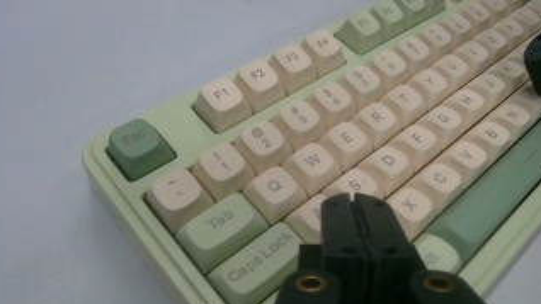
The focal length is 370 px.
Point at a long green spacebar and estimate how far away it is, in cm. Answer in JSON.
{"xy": [484, 206], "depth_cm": 14.1}
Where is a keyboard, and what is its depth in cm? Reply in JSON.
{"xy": [388, 109], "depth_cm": 16.2}
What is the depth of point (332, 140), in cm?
14.9
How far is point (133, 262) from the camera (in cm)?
14.7
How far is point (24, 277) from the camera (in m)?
0.14
